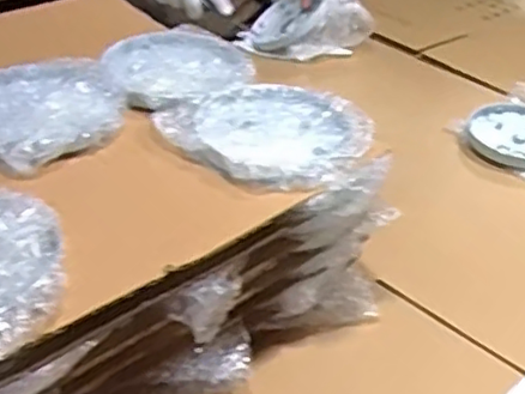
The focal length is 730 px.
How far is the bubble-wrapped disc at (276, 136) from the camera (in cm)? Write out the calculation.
Edges: (153, 124), (373, 138)
Actual size ≈ 19.2 cm
Size in pixels = √((373 − 153)² + (138 − 124)²) = 220 px
Distance = focal length × actual size ÷ size in pixels = 730 × 19.2 ÷ 220 = 63.7 cm
